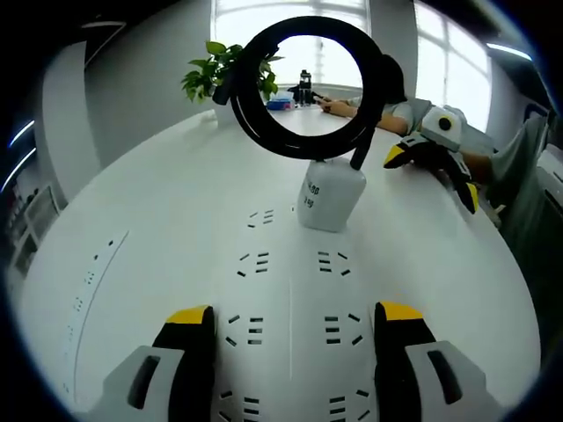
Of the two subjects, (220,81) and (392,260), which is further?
(220,81)

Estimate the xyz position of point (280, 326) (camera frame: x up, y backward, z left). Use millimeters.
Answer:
(-51, -80, 4)

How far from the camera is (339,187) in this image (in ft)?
0.39

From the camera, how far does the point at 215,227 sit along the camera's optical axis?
0.19m

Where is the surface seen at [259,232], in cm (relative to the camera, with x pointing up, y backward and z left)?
(-0.9, -14.4, 2.3)

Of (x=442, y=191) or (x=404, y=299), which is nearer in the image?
(x=404, y=299)

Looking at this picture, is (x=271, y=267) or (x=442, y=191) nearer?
(x=271, y=267)

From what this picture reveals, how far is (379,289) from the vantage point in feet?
0.42

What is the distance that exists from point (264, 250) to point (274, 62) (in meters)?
2.15

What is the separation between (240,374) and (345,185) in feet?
0.41

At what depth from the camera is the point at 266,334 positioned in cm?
7.8

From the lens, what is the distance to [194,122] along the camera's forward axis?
0.76m

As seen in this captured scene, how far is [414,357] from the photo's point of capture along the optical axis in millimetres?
47

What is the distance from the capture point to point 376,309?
9.4 centimetres

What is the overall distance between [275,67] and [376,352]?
7.269 feet

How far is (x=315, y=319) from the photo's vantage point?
0.08m

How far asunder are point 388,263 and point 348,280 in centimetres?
6.7
